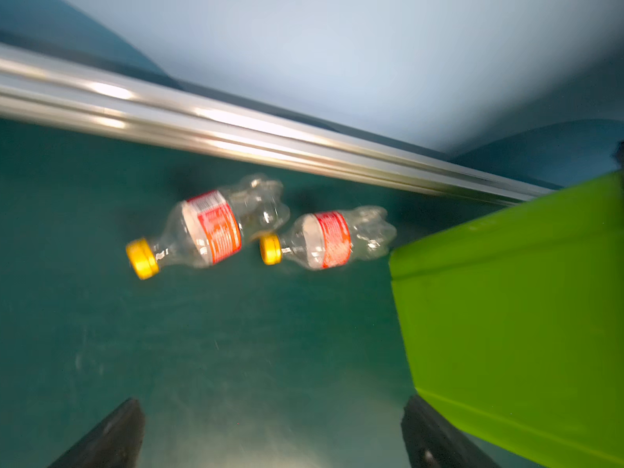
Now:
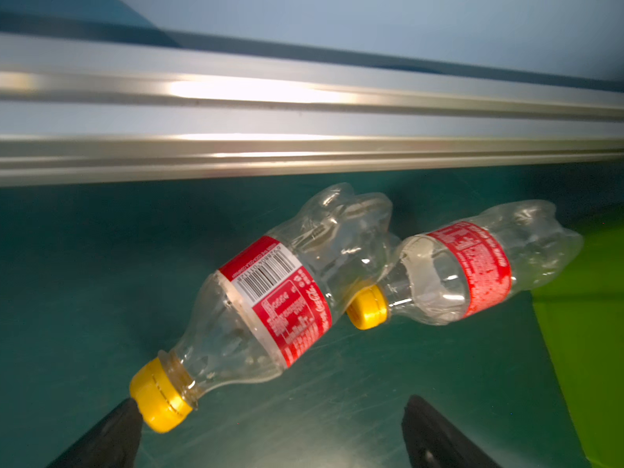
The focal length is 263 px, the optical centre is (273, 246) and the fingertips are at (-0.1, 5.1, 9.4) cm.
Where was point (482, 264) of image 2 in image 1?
[334, 231]
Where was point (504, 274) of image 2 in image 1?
[345, 238]
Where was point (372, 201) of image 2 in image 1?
[271, 182]
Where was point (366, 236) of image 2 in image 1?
[268, 202]
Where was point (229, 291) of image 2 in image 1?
[186, 207]
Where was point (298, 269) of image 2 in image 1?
[224, 204]
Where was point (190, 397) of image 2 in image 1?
[159, 263]
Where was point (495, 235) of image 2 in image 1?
[345, 218]
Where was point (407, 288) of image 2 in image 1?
[294, 242]
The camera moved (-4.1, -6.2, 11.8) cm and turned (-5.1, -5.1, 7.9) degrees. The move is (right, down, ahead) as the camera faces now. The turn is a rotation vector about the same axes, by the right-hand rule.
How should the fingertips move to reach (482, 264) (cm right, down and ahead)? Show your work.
In image 1: (334, 231)
Lens distortion: small
Corrected for the turn = (334, 231) rotated by (5.1, 5.1, -7.9) degrees = (356, 196)
Parallax in x = 356 - 482 = -126 px
Pixels from centre = 356 - 273 = 83 px
Depth = (focal length × move right - pixels from centre × move ahead) / parallax = (263 × (-4.1) - 83 × 11.8) / (-126) = (-1078.3 - 979.4) / (-126) = -2057.7 / (-126) = 16.3 cm
Right of the camera = (x - centre x) × depth / focal length = (482 - 273) × 16.3 / 263 = 13.0 cm
Down from the camera = (y - centre y) × depth / focal length = (264 - 246) × 16.3 / 263 = 1.1 cm
Offset = (right, down, depth) - fingertips = (13.0, 1.1, 16.3) - (-0.1, 5.1, 9.4) = (13.1, -4.0, 6.9) cm
Between the fingers? no
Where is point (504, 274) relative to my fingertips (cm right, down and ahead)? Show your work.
In image 1: (345, 238)
Lens distortion: small
Corrected for the turn = (345, 238) rotated by (5.1, 5.1, -7.9) degrees = (368, 202)
Parallax in x = 368 - 504 = -136 px
Pixels from centre = 368 - 273 = 95 px
Depth = (focal length × move right - pixels from centre × move ahead) / parallax = (263 × (-4.1) - 95 × 11.8) / (-136) = (-1078.3 - 1121) / (-136) = -2199.3 / (-136) = 16.2 cm
Right of the camera ≈ 14.3 cm
Down from the camera ≈ 1.5 cm
Offset = (right, down, depth) - fingertips = (14.3, 1.5, 16.2) - (-0.1, 5.1, 9.4) = (14.4, -3.6, 6.8) cm
Between the fingers? no
